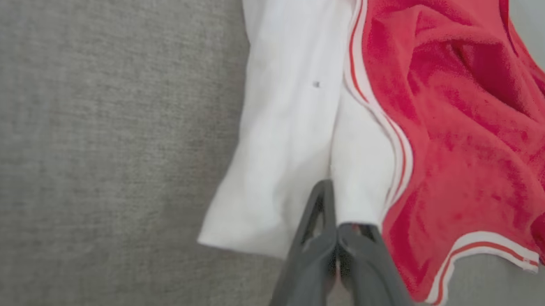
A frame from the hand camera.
dist the point at x=90, y=3 to the point at x=252, y=291? In millimetres, please.
=> The 3D distance between the point at x=90, y=3 and the point at x=252, y=291 comes to 113 millimetres.
What distance separates the point at x=51, y=222 from the camera? In millimetres, please.
=> The point at x=51, y=222 sits 106 millimetres from the camera.
What's the range from the camera to the point at x=325, y=104? In millimetres, please.
=> The camera's distance to the point at x=325, y=104 comes out to 142 millimetres.
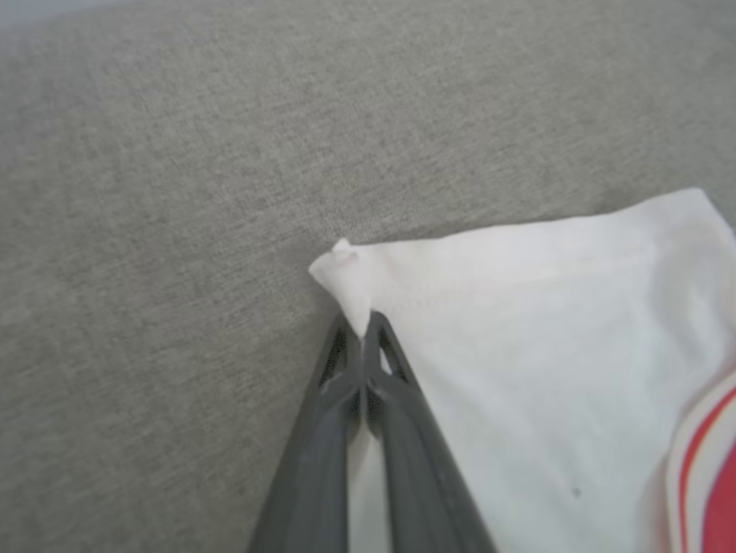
dist the point at x=633, y=461 to the point at x=578, y=191? In millimetres, please.
=> The 3D distance between the point at x=633, y=461 and the point at x=578, y=191 comes to 98 millimetres.
What distance separates the point at x=633, y=461 from the camera? In millimetres, please.
=> The point at x=633, y=461 sits 121 millimetres from the camera.
What's the range from the camera to the point at x=68, y=237? In millimetres, please.
=> The camera's distance to the point at x=68, y=237 comes out to 114 millimetres.
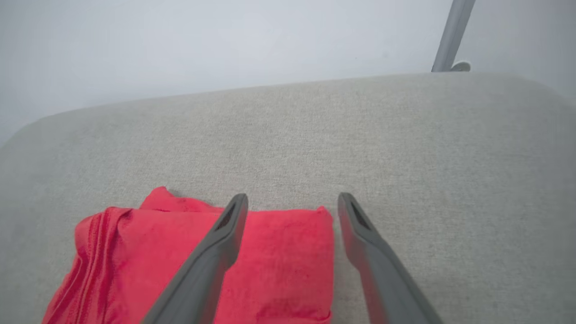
dist the point at x=405, y=190 to the point at x=78, y=193? In millimetres, please.
=> The 3D distance between the point at x=405, y=190 and the point at x=78, y=193 comes to 403 millimetres.
What distance separates the point at x=429, y=191 from the camera? In millimetres, please.
=> The point at x=429, y=191 sits 210 millimetres from the camera.
What's the range from the camera to the point at x=454, y=228? In millimetres, please.
=> The camera's distance to the point at x=454, y=228 comes out to 186 millimetres.
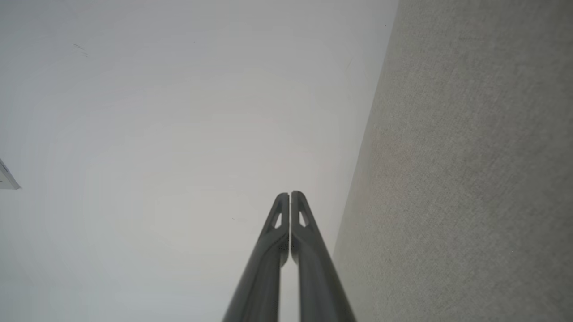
dist the point at x=450, y=52 to the point at x=404, y=30? In millimetres, please.
=> The 3D distance between the point at x=450, y=52 and the point at x=404, y=30 comes to 113 millimetres.
What distance separates the point at x=373, y=44 from the camera? In millimetres, please.
=> The point at x=373, y=44 sits 492 millimetres from the camera.
What's the range from the camera to the point at x=469, y=277? In millimetres, please.
=> The camera's distance to the point at x=469, y=277 comes out to 159 millimetres.
